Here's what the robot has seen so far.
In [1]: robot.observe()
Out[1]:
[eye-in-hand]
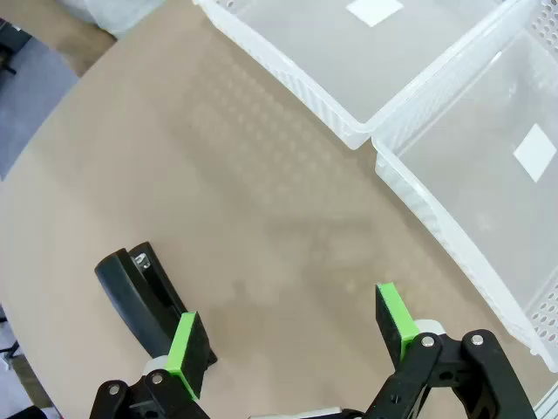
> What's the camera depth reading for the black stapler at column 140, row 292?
21.1 centimetres
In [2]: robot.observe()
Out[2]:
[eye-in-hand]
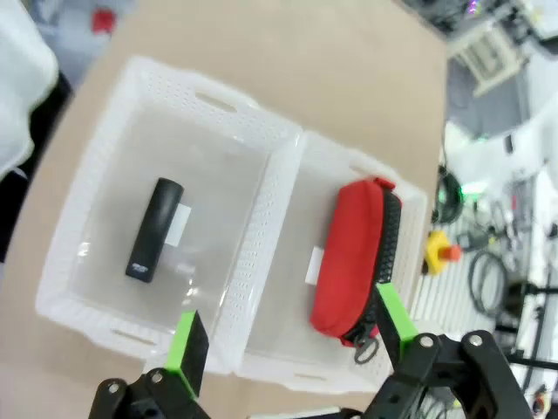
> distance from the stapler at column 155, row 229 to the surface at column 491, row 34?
272.8 centimetres
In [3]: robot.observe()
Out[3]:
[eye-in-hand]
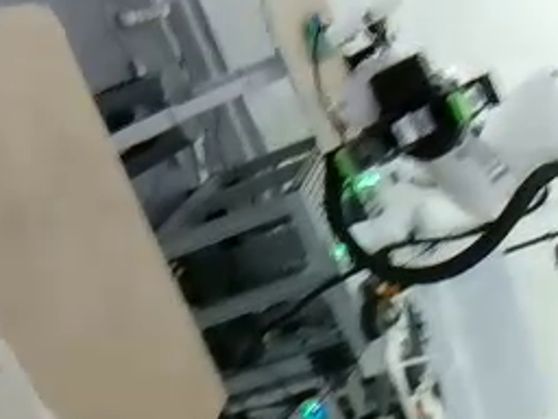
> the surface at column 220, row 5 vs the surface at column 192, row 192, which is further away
the surface at column 220, row 5
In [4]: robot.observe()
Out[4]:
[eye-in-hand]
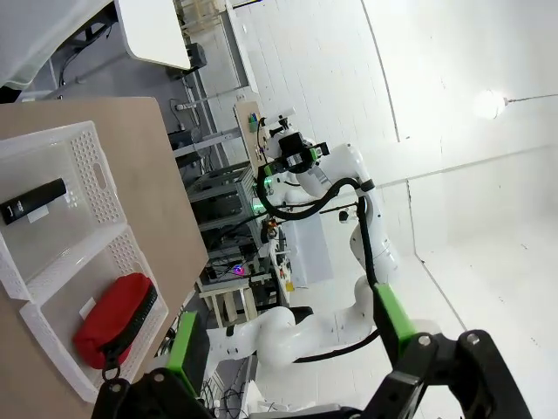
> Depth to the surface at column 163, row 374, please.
9.3 centimetres
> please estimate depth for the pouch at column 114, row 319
46.6 centimetres
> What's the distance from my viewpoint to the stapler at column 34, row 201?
37.5 centimetres
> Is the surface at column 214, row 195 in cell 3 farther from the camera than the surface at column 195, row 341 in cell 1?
yep
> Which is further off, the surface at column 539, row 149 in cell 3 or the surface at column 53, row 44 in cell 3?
the surface at column 53, row 44 in cell 3
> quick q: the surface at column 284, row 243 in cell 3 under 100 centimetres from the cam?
nope
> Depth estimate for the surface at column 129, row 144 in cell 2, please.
35.3 centimetres
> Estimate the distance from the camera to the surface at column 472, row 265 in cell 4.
388.3 centimetres
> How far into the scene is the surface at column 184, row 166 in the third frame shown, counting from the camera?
368.5 centimetres
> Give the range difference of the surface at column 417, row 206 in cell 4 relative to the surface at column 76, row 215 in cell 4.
392.8 centimetres
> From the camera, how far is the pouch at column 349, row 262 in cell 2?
38.1 centimetres
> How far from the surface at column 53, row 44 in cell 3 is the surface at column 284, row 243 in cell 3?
191.3 centimetres
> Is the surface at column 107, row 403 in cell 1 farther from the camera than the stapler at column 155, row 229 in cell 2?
nope
